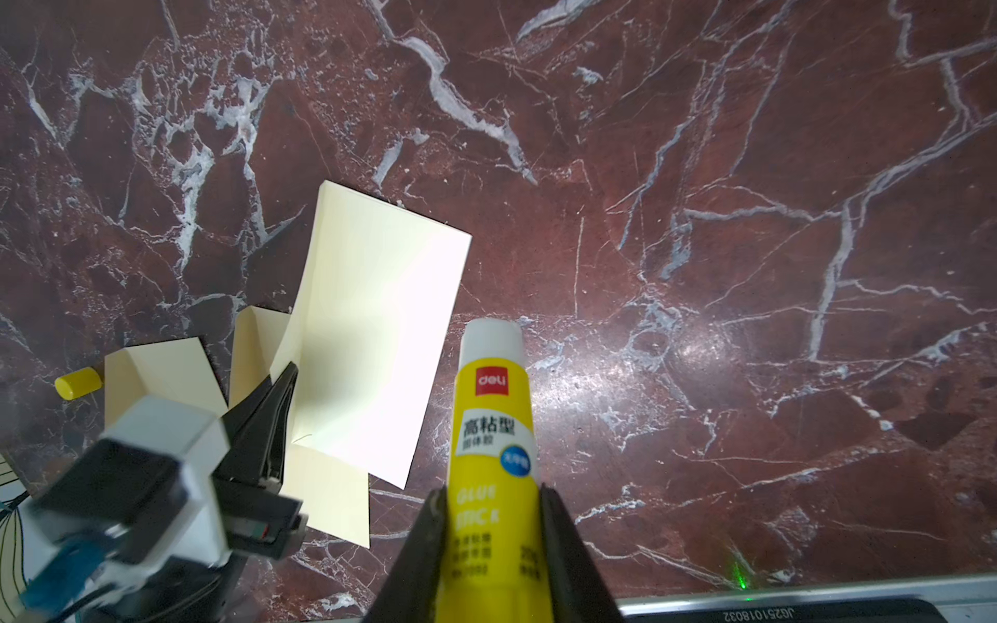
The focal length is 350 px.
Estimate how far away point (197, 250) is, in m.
0.303
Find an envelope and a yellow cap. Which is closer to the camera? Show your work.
Envelope: at (368, 323), depth: about 27.6 cm
Yellow cap: at (81, 381), depth: about 37.8 cm
Depths: 27.6 < 37.8
Answer: envelope
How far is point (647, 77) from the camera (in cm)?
18.8
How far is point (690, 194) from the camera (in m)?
0.198
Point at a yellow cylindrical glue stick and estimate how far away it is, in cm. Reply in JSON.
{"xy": [493, 572], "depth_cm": 6.8}
